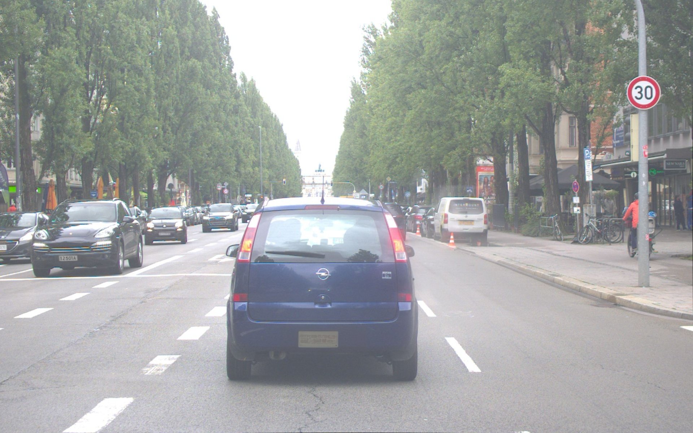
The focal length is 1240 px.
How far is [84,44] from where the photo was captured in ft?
248

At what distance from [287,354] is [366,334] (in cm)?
66

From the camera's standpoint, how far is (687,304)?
18.7 m

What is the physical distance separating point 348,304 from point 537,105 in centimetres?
3830

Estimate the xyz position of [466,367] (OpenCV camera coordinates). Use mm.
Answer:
(1189, 1498, 12040)

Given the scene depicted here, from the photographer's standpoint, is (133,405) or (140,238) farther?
(140,238)

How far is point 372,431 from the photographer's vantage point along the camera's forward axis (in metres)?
8.46

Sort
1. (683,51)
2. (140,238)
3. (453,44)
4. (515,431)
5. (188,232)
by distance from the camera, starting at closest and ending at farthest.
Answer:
(515,431)
(140,238)
(683,51)
(188,232)
(453,44)

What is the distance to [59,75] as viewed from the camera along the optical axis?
6665cm

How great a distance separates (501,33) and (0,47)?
24.3 metres

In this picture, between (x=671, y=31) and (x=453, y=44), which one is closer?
(x=671, y=31)

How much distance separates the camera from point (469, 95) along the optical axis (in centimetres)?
6277

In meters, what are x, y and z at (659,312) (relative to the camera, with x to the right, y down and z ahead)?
(4.56, 1.44, 17.87)

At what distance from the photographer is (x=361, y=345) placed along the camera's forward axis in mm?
9947

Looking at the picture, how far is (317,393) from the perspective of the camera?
10142 millimetres

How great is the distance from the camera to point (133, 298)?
2021 centimetres

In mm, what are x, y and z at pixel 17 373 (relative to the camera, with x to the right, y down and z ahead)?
(-3079, 1509, 11653)

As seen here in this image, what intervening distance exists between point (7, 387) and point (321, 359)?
2.87m

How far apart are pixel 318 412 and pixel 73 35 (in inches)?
2513

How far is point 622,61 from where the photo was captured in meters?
30.8

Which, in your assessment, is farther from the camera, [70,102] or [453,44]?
[70,102]

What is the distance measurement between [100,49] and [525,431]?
73.0 meters

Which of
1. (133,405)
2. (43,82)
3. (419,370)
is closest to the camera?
(133,405)
